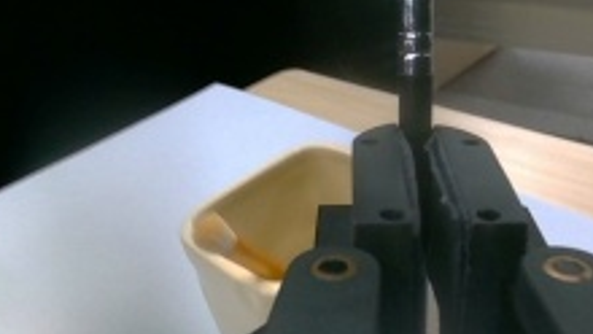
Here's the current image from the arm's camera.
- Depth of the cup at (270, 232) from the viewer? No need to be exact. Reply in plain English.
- The cup at (270, 232) is at a depth of 11 in.
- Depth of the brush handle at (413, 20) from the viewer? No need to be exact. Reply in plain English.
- The brush handle at (413, 20) is at a depth of 4 in.
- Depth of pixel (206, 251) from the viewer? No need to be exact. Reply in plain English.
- Pixel (206, 251) is at a depth of 9 in.
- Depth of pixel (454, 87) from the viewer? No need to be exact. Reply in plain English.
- Pixel (454, 87) is at a depth of 77 in.
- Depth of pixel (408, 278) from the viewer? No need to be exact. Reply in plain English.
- Pixel (408, 278) is at a depth of 3 in.
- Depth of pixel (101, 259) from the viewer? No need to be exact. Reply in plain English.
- Pixel (101, 259) is at a depth of 18 in.
